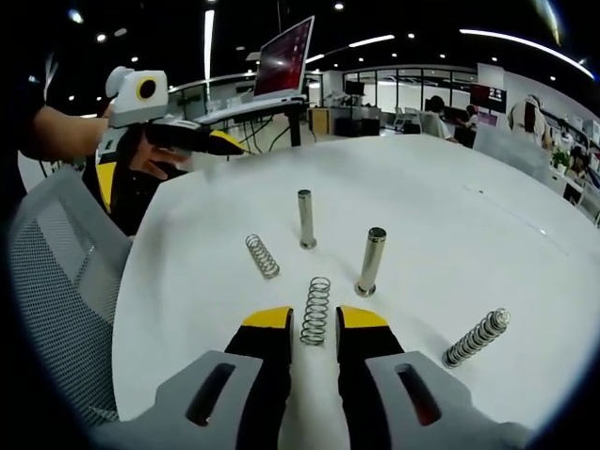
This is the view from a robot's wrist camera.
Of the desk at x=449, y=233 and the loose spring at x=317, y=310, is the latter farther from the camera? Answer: no
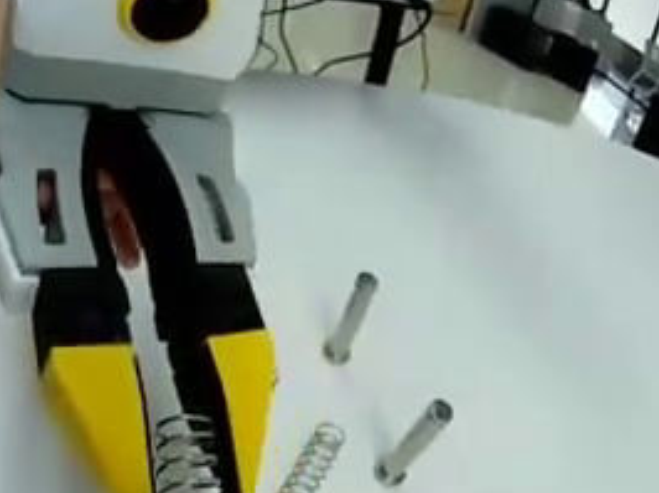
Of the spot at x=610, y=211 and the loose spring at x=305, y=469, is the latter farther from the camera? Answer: no
